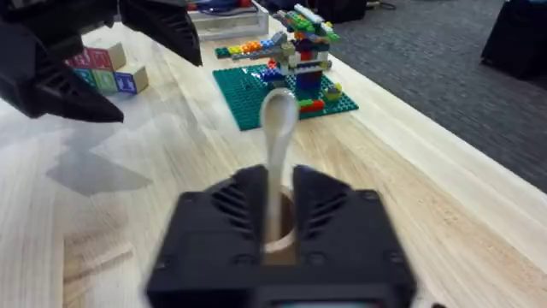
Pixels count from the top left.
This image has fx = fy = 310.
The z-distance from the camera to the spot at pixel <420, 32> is 3.283 m.
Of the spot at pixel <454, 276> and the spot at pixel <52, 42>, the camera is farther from the spot at pixel <52, 42>.
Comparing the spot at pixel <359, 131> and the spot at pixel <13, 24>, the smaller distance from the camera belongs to the spot at pixel <13, 24>.
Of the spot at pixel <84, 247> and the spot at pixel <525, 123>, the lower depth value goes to the spot at pixel <84, 247>.
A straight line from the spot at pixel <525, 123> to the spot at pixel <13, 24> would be 2.492 m long.
